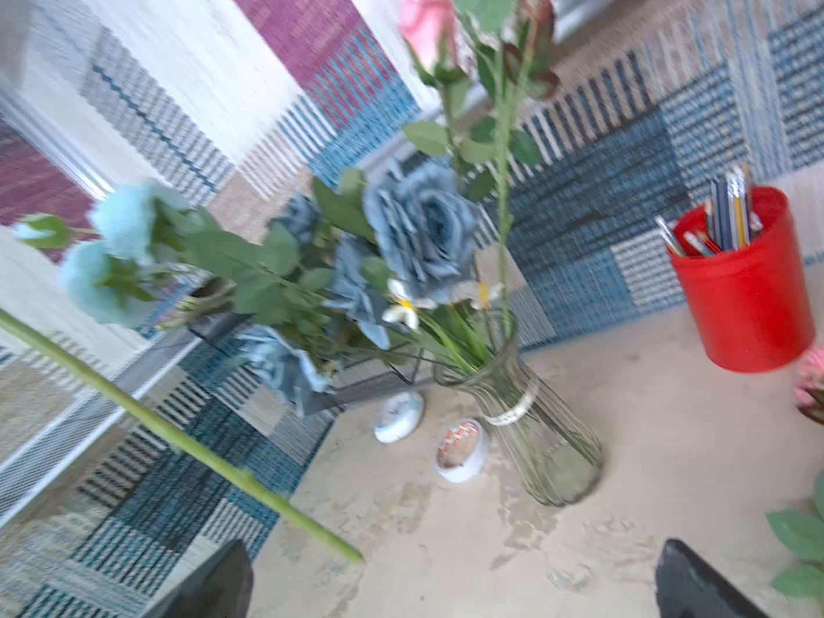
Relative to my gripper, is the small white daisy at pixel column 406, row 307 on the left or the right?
Left.

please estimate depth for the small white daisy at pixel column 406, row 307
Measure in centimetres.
29.6 cm.

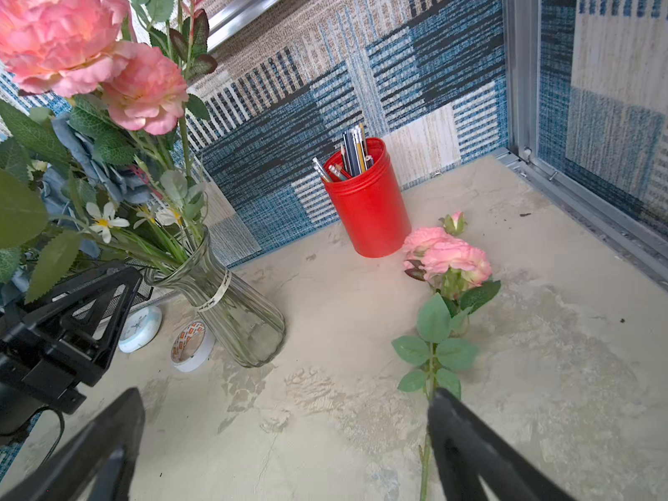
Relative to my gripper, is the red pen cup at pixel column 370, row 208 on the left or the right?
Right.

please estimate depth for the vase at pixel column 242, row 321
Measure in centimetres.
40.3 cm.

